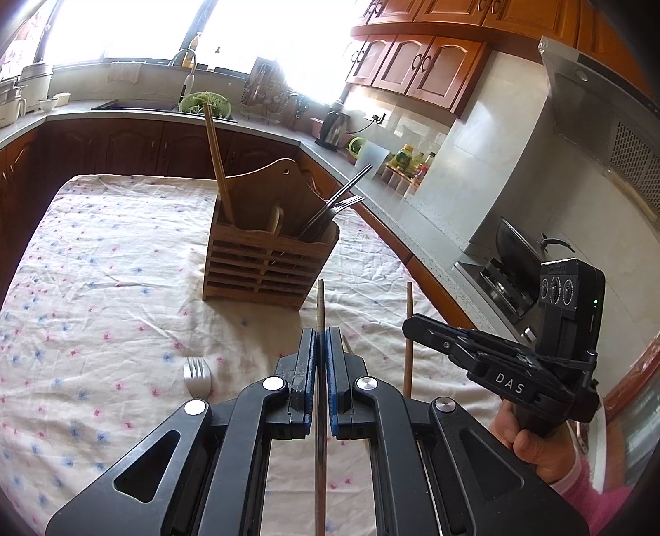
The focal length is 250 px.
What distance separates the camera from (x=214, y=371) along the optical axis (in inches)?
9.43

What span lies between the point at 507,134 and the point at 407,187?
54.2 cm

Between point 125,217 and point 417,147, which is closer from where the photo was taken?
point 125,217

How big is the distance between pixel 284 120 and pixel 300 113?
0.115 meters

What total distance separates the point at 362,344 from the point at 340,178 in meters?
0.754

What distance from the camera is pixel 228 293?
31.6cm

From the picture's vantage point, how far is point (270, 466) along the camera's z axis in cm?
18.4

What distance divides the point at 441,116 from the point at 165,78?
163.3 centimetres

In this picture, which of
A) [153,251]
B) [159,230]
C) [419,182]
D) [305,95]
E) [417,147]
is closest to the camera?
[153,251]

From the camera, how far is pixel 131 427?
15.1 centimetres

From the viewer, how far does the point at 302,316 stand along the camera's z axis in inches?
14.21

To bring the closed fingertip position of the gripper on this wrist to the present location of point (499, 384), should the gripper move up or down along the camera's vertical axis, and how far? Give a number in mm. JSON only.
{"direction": "down", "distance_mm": 32}

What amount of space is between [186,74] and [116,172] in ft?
2.558

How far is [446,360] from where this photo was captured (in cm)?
40.5

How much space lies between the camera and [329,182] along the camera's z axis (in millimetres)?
1014

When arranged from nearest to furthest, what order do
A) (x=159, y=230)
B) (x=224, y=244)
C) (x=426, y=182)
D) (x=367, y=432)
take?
1. (x=367, y=432)
2. (x=224, y=244)
3. (x=159, y=230)
4. (x=426, y=182)

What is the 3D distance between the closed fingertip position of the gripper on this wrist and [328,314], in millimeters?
258

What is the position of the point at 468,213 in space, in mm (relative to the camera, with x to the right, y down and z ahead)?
(565, -212, 817)

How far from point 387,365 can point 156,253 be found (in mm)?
384

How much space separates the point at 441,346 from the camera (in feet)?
0.545

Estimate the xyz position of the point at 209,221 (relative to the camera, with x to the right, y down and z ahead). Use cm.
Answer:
(-20.2, -9.2, 44.1)

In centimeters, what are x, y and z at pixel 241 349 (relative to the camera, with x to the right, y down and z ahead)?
(-8.8, 9.2, 27.7)

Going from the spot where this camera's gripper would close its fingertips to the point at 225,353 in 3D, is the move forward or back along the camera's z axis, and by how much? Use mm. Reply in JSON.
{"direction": "forward", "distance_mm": 133}

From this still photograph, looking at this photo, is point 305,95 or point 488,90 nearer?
point 488,90

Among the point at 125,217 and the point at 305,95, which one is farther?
the point at 305,95

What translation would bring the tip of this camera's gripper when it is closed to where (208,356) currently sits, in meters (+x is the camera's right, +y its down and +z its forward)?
(-0.119, 0.060, 0.122)

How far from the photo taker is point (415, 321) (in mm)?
185
